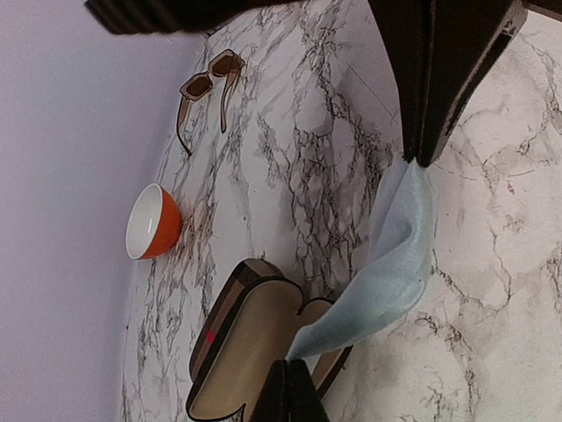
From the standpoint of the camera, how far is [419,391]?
6.80 inches

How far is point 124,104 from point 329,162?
48.6 cm

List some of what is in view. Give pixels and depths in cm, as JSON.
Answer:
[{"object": "pale blue soft cleaning cloth", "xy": [398, 254], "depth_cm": 10.1}]

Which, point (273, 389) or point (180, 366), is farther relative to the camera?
point (180, 366)

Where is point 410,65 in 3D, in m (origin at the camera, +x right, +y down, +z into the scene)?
(0.041, -0.046, 0.081)

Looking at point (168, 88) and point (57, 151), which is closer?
point (57, 151)

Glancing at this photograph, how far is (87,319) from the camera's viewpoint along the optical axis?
1.471 ft

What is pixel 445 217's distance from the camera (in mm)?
204

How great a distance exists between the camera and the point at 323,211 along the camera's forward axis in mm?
281

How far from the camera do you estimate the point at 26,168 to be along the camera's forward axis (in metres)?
0.39

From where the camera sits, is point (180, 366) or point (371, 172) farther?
point (180, 366)

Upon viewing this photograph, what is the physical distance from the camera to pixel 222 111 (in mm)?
474

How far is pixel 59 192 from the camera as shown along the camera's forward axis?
0.44 metres

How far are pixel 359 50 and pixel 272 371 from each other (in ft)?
1.15

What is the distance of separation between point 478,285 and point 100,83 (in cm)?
68.3

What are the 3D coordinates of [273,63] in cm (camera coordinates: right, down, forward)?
(-1.2, -22.8, 42.6)

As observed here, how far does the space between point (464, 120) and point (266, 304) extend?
8.81 inches

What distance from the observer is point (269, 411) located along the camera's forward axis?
0.06 m
